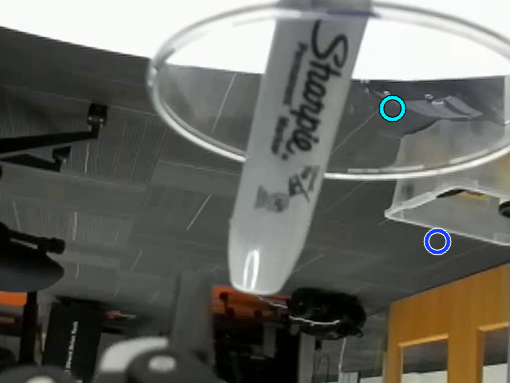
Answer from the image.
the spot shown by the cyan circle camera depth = 0.2 m.
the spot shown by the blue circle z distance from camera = 3.6 m.
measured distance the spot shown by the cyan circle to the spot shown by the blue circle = 3.5 m.
